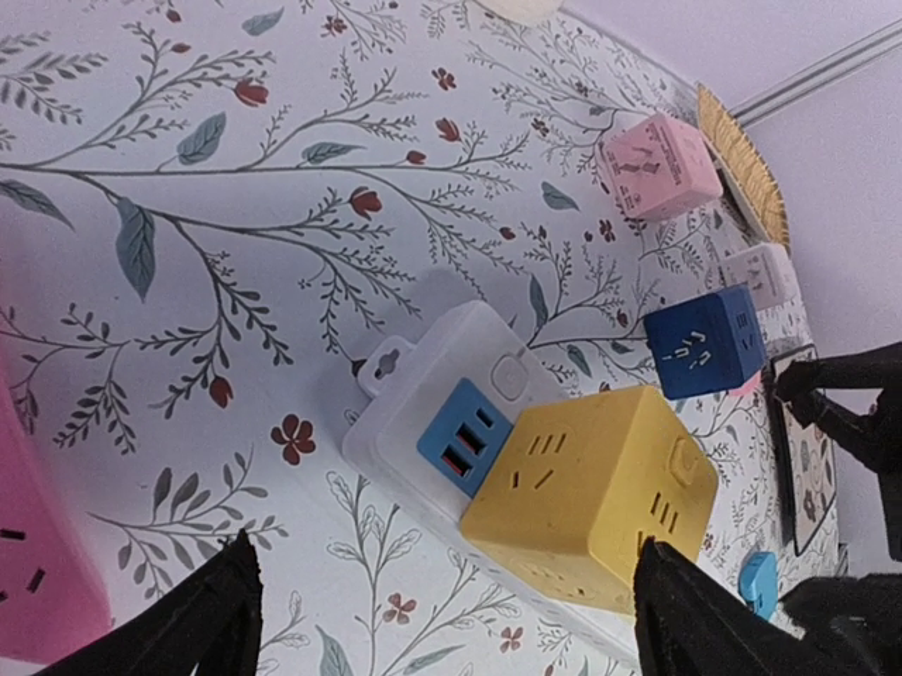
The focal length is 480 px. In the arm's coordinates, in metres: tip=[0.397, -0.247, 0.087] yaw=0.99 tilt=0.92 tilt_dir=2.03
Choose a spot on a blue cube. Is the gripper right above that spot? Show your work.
Blue cube: at (706, 344)
Going straight down, the gripper lands at: (323, 532)
Gap right in the picture ≈ 0.213 m
Gap up in the picture ≈ 0.092 m
Picture right, in the arm's axes = (cos(yaw), sin(yaw)) = (cos(0.99), sin(0.99)) = (0.549, 0.836)
Picture up, in the arm's axes = (-sin(yaw), cos(yaw)) = (-0.836, 0.549)
Move = gap right × picture right + gap up × picture up = 0.213 × (0.549, 0.836) + 0.092 × (-0.836, 0.549) = (0.040, 0.229) m
Target = tip + move = (0.397, -0.247) + (0.040, 0.229) = (0.437, -0.018) m
Length of the move = √(0.040² + 0.229²) = 0.232 m
Lined up (within 0.02 m)? 0.232 ≥ 0.02, so no
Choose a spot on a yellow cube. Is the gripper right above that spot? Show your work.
Yellow cube: at (599, 472)
Going straight down, the gripper lands at: (323, 532)
Gap right in the picture ≈ 0.050 m
Gap up in the picture ≈ 0.021 m
Picture right, in the arm's axes = (cos(yaw), sin(yaw)) = (cos(0.99), sin(0.99)) = (0.549, 0.836)
Picture up, in the arm's axes = (-sin(yaw), cos(yaw)) = (-0.836, 0.549)
Move = gap right × picture right + gap up × picture up = 0.050 × (0.549, 0.836) + 0.021 × (-0.836, 0.549) = (0.010, 0.053) m
Target = tip + move = (0.397, -0.247) + (0.010, 0.053) = (0.407, -0.194) m
Length of the move = √(0.010² + 0.053²) = 0.054 m
Lined up (within 0.02 m)? 0.054 ≥ 0.02, so no
